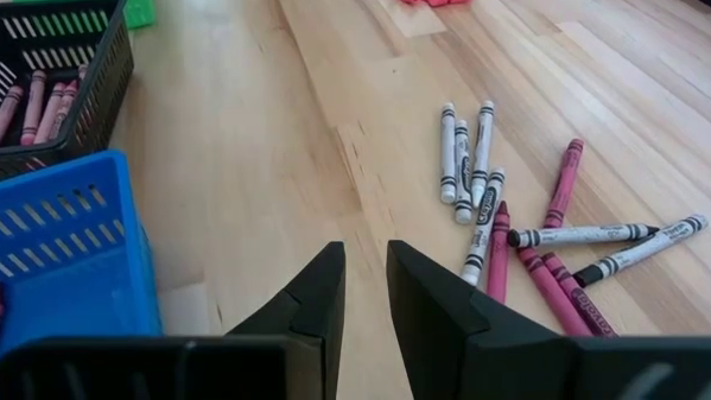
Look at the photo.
Where should a text box go to avoid covering the black basket near 49,36, right or left? right
For 'the gripper does not have the white crayon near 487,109 on its ___ side' to be accurate in the camera view, which word goes in the blank, right or left? left
Which side of the white crayon is its near side to the gripper, left or right, as the camera sees it? left
